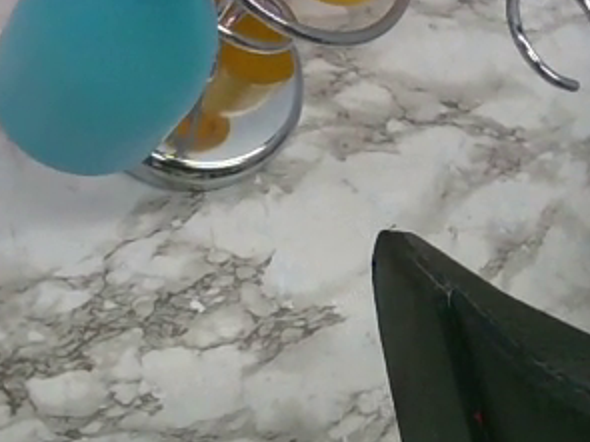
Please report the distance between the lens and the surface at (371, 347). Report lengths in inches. 18.7 inches.
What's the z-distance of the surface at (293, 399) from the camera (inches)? 17.5 inches.
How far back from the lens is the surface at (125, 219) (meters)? 0.428 meters.
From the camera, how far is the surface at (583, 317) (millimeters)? 554 millimeters.
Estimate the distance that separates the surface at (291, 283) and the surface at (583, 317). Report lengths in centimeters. 21.7 centimeters.
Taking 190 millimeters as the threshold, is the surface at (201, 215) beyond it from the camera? Yes.
